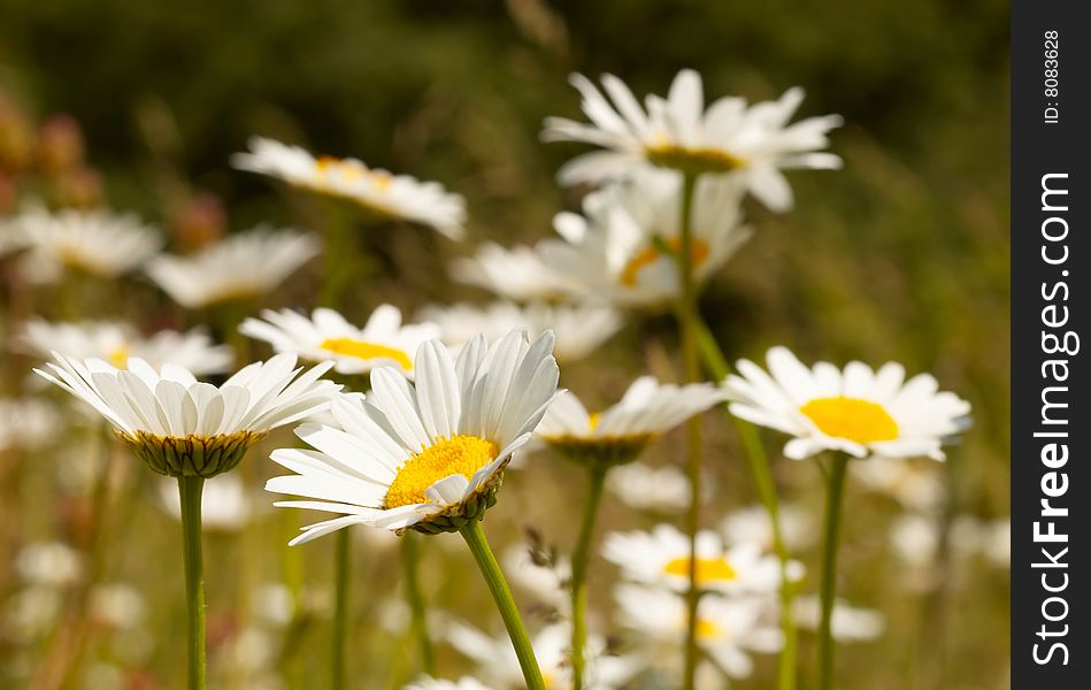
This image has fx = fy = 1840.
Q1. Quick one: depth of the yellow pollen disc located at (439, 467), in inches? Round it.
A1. Approximately 11 in.

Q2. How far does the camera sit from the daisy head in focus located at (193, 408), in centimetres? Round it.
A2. Approximately 27 cm.

